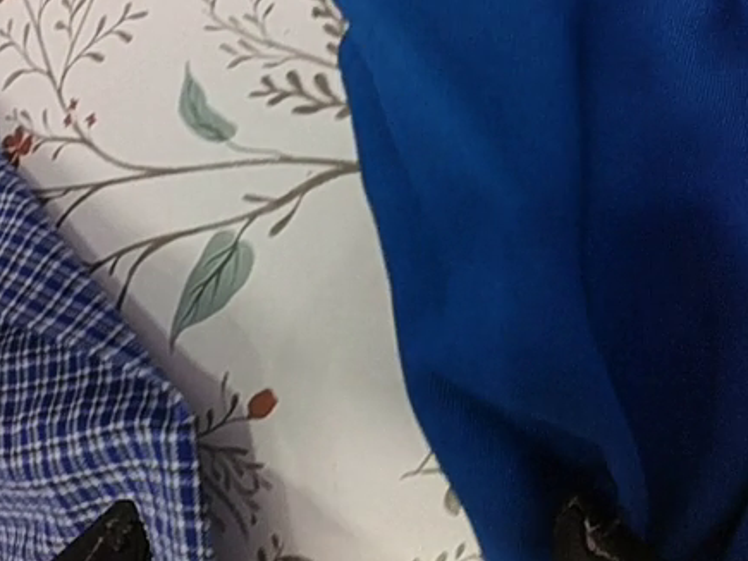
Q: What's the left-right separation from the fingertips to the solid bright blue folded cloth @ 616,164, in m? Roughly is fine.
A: 0.05 to the right
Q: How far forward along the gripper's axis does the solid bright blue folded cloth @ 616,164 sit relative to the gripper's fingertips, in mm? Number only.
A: 40
